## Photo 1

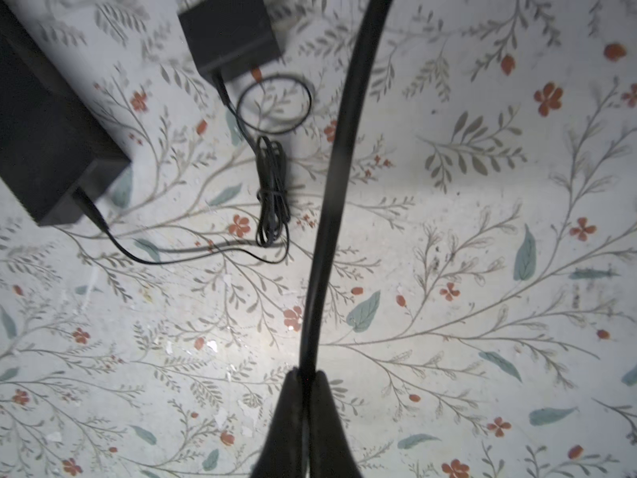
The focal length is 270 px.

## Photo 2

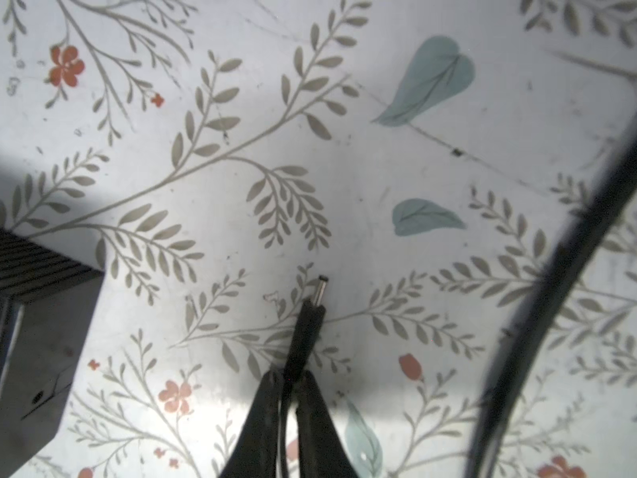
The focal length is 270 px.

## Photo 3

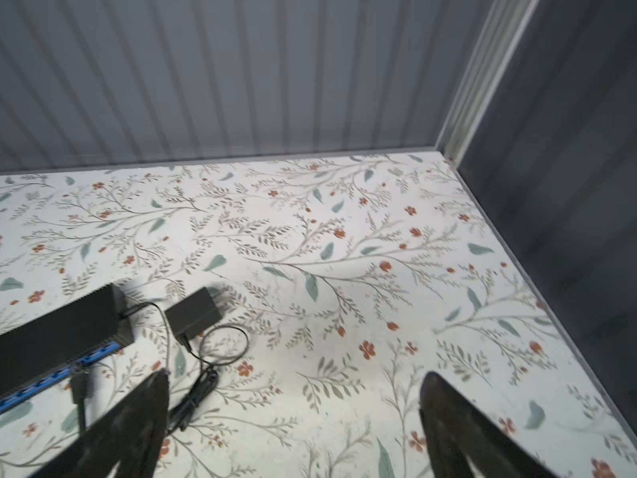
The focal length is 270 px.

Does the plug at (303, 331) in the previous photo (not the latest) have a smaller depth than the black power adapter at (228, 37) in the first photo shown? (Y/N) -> Y
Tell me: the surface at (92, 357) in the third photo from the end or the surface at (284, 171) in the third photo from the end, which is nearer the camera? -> surface at (284, 171) in the third photo from the end
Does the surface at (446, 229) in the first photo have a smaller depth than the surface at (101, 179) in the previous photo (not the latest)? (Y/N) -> N
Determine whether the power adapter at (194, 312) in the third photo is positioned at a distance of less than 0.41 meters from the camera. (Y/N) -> Y
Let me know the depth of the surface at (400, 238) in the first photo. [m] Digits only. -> 0.185
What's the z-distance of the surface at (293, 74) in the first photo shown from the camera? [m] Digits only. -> 0.172
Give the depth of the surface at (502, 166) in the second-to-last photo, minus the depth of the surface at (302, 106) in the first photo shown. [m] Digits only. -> -0.084
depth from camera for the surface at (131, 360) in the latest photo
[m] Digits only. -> 0.270
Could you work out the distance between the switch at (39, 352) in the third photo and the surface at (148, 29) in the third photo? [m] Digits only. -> 0.396
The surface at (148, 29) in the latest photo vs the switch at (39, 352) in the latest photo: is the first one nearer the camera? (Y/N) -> N
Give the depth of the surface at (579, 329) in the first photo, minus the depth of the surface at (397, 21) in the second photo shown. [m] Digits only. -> 0.105
